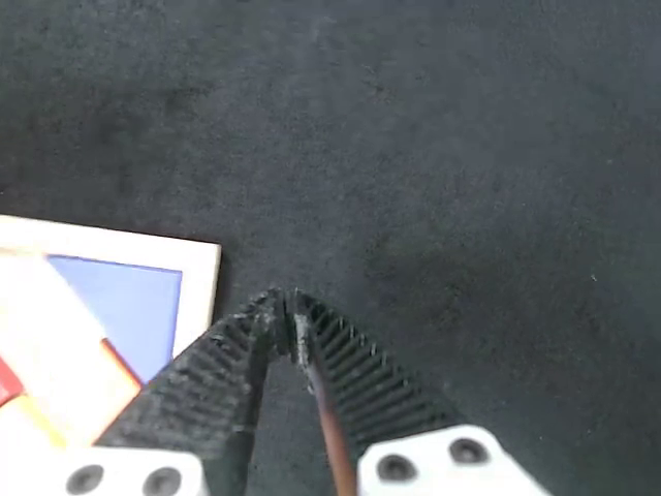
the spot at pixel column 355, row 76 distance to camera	18 centimetres
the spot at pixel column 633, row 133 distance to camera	19 centimetres
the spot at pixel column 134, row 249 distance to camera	17 centimetres
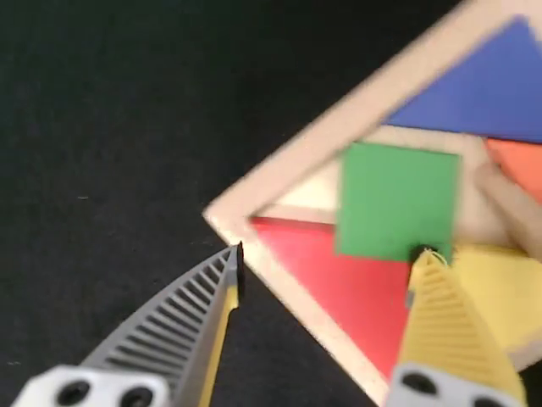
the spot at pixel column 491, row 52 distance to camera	11 centimetres
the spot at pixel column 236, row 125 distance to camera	12 centimetres
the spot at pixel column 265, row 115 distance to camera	12 centimetres
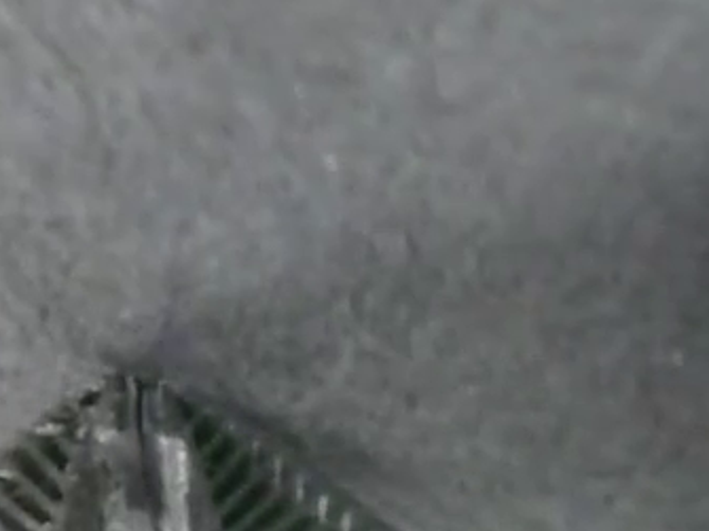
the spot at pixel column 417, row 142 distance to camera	9 centimetres
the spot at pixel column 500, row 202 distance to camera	10 centimetres
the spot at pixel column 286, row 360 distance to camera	11 centimetres
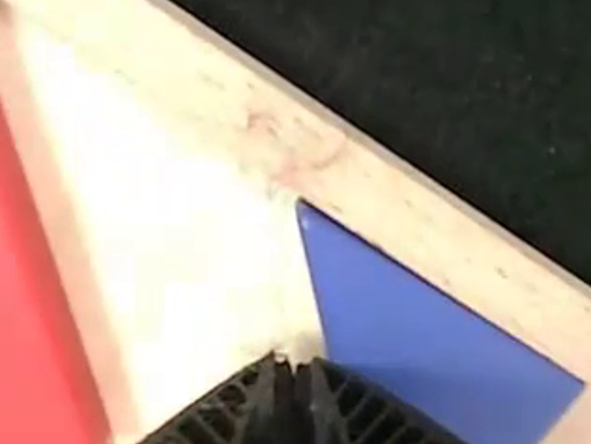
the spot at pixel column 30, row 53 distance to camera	11 centimetres
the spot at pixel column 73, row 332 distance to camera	12 centimetres
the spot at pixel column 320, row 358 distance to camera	12 centimetres
